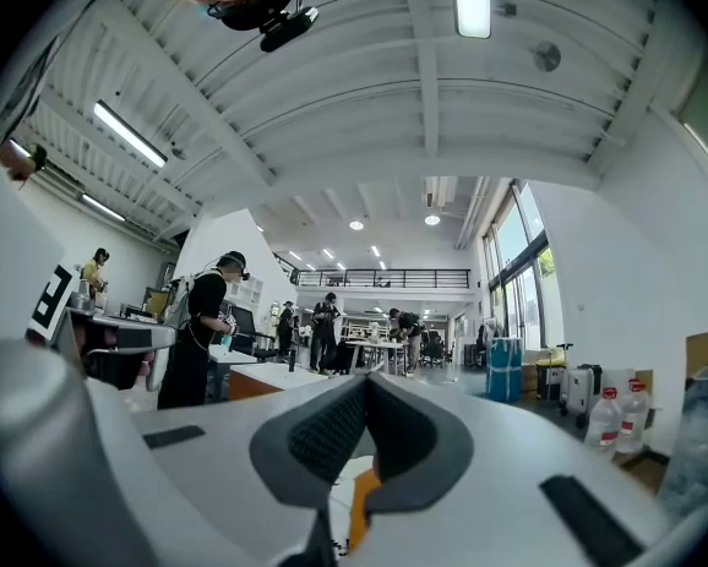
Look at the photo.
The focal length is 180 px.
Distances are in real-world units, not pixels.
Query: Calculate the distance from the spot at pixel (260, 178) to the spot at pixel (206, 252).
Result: 1.86 m.
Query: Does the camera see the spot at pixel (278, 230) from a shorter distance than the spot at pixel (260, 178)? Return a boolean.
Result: False
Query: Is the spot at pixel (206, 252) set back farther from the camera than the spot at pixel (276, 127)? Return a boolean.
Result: True
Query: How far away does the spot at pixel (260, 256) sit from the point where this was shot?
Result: 4.69 m.
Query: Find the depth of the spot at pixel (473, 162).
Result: 1.32 m.
